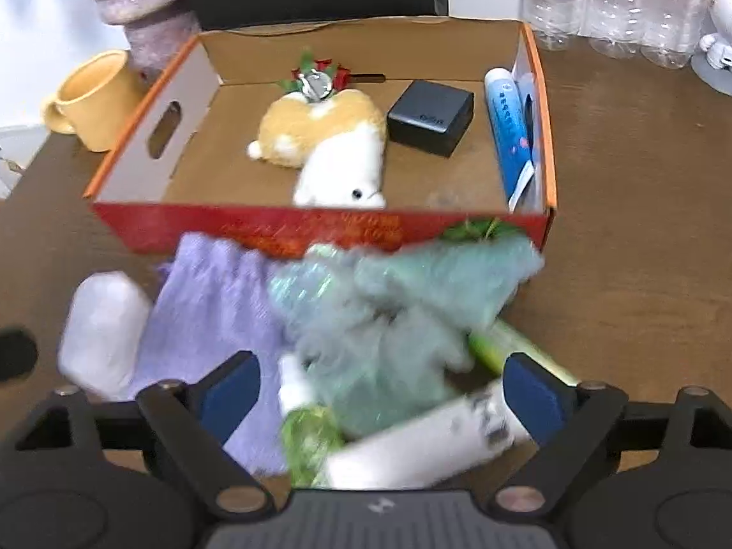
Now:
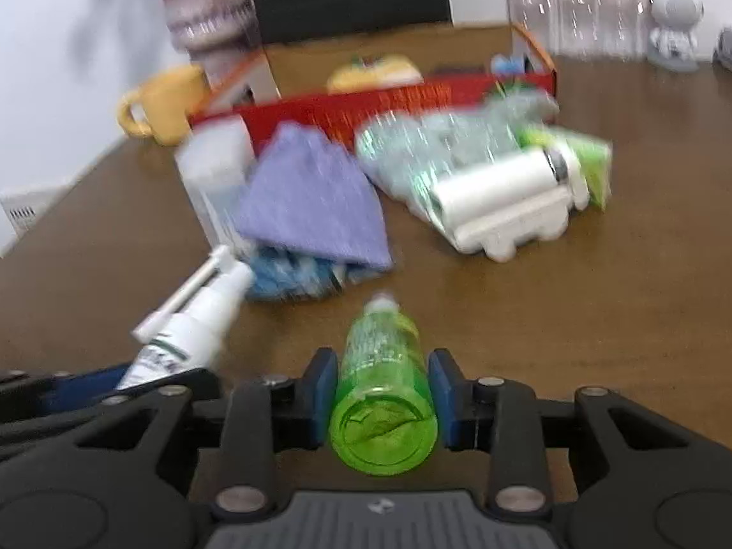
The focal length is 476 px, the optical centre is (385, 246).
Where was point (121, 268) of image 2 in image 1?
[52, 387]
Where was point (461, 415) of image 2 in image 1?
on the gripper
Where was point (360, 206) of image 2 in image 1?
[273, 391]
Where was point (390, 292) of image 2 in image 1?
hidden
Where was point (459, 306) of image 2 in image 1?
hidden
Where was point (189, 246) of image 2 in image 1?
hidden
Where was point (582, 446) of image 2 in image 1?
on the gripper
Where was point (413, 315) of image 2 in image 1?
hidden
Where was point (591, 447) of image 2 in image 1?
on the gripper
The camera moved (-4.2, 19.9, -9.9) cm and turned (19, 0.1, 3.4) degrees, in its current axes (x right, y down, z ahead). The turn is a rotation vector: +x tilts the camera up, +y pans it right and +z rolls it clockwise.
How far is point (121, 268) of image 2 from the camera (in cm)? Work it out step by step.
In image 1: (52, 387)
Lens distortion: too large to triangulate
Depth by eye: about 34.0 cm
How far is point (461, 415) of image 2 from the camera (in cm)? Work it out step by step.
In image 1: it moves with the camera, so can't triangulate
Depth by eye: about 9.3 cm
